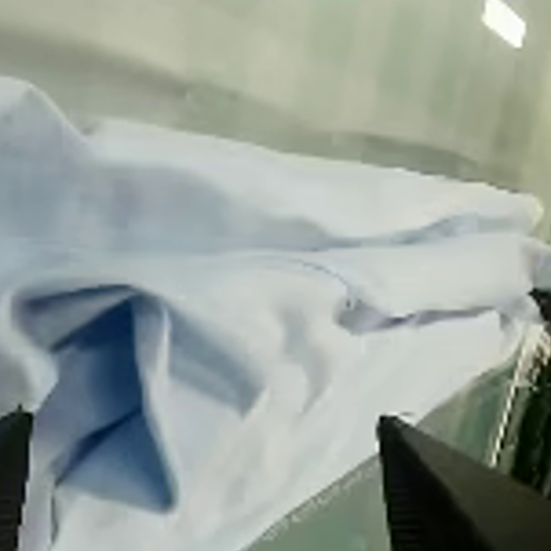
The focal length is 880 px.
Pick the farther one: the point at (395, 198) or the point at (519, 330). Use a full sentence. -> Comparing the point at (519, 330) and the point at (395, 198), the more distant object is the point at (519, 330).
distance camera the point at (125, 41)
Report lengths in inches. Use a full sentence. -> The camera sees the point at (125, 41) at a depth of 9.1 inches.
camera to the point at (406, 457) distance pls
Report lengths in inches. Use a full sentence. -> Looking through the camera, the point at (406, 457) is about 4.3 inches away.
